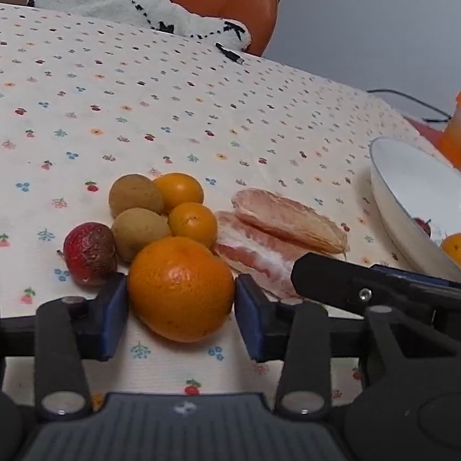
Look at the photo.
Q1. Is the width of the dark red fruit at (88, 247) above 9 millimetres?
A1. Yep

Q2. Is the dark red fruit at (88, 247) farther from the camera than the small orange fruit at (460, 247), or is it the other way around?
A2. Checking the dark red fruit at (88, 247) against the small orange fruit at (460, 247), the farther from the camera turns out to be the small orange fruit.

